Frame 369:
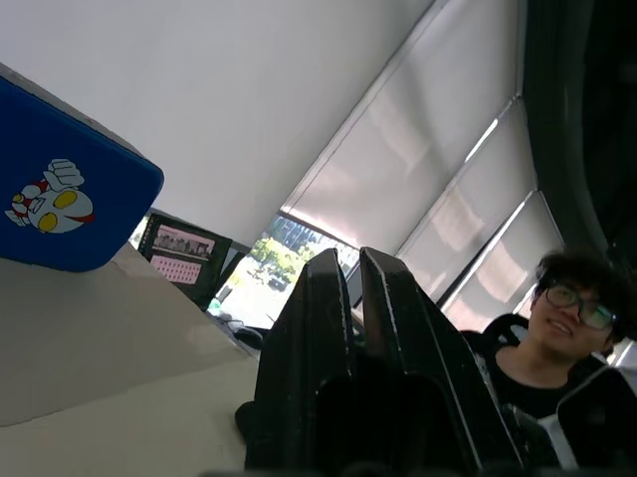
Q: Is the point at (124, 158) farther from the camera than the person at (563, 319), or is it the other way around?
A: The person at (563, 319)
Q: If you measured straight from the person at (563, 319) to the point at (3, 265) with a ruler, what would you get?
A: 101.9 cm
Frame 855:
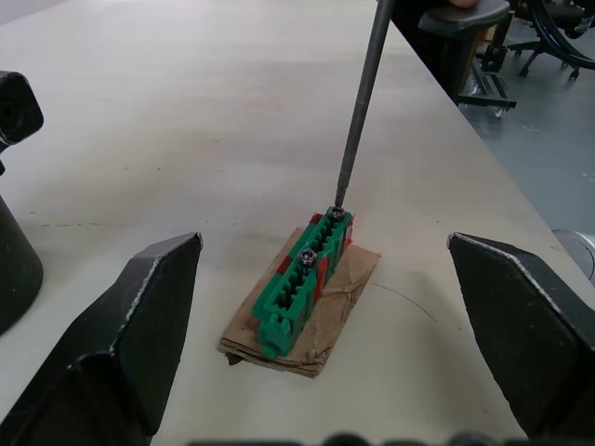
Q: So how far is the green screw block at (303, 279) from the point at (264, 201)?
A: 5.6 cm
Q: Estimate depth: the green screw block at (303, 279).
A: 9.7 cm
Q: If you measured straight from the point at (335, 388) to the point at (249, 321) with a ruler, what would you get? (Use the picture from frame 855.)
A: 2.8 cm
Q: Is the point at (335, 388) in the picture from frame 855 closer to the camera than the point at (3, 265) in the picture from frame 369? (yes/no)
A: Yes
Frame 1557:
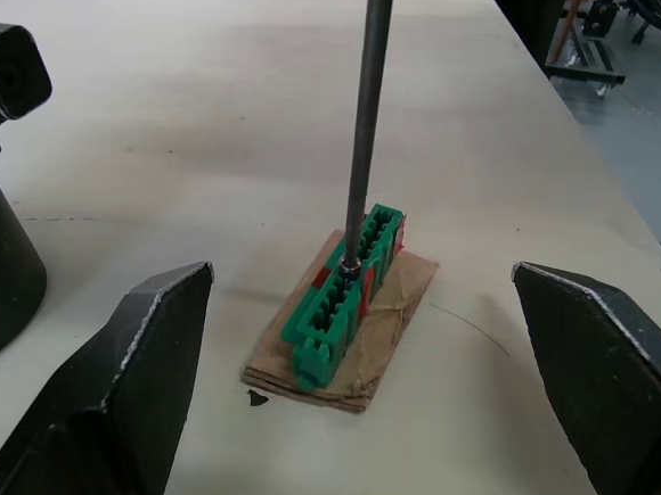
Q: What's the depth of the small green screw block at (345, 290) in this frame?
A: 9.6 cm
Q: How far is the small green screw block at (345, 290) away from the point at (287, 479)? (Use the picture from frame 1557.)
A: 3.8 cm
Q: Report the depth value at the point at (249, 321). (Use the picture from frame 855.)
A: 10.0 cm
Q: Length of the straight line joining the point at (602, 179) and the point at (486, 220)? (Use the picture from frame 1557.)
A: 5.4 cm
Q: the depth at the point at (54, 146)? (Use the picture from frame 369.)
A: 43.2 cm
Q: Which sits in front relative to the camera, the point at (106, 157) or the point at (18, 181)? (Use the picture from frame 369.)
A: The point at (18, 181)
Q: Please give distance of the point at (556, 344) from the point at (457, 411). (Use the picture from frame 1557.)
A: 2.5 cm
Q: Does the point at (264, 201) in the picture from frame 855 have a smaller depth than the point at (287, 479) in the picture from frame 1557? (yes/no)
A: No
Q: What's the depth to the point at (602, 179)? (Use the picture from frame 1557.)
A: 15.7 cm
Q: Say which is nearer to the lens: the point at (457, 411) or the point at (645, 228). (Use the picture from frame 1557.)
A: The point at (457, 411)
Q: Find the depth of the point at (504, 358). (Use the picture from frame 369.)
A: 94.3 cm
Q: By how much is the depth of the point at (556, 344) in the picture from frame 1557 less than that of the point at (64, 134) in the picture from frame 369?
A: 35.4 cm
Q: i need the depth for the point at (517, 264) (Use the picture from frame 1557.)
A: 9.9 cm
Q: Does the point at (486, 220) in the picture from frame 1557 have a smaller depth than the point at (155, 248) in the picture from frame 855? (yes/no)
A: No
